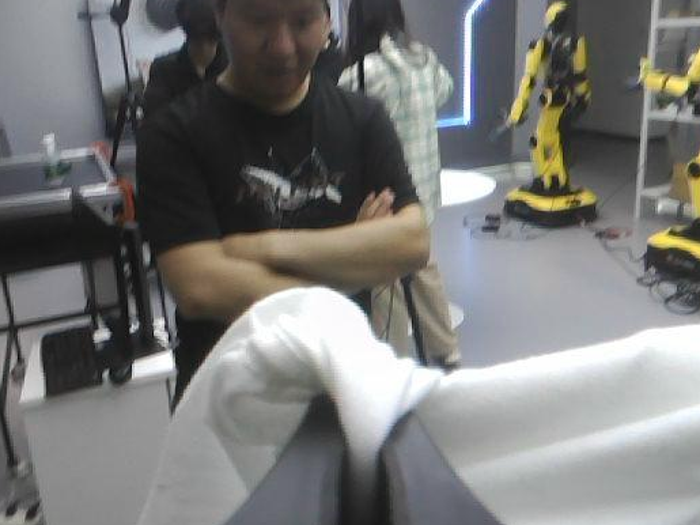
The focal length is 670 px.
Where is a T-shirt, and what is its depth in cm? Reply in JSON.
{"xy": [226, 167], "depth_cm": 104.4}
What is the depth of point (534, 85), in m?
5.200
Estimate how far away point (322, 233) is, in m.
1.044
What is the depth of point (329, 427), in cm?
10.0
